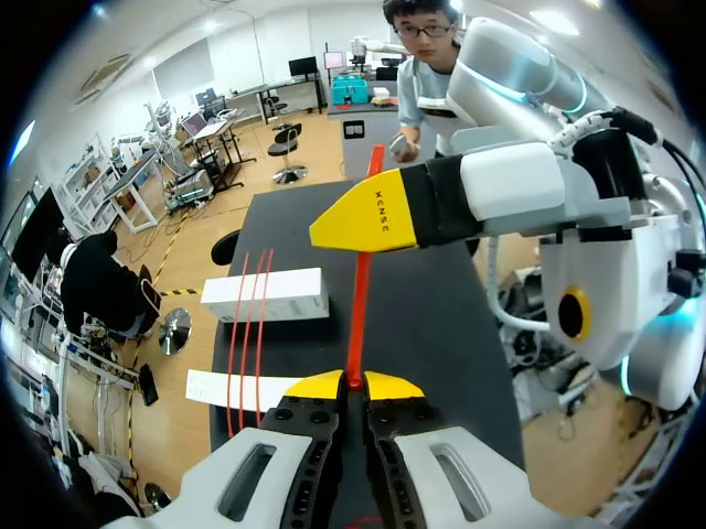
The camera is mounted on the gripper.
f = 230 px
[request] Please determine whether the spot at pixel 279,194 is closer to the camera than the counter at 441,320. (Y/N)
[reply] N
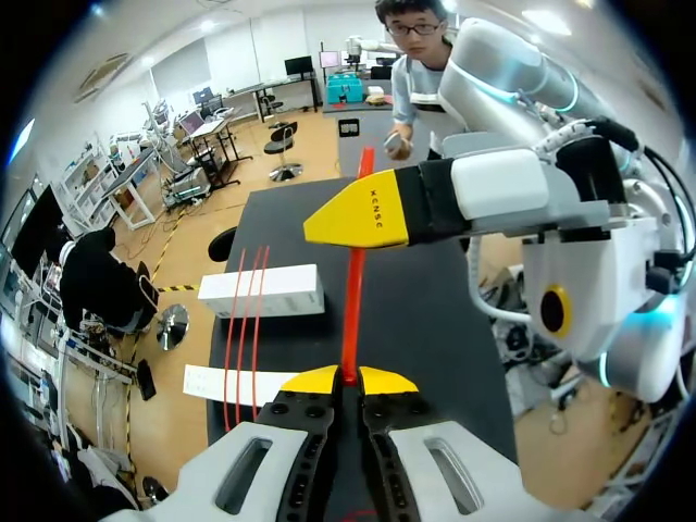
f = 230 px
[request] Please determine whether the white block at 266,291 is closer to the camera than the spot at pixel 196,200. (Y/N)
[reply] Y
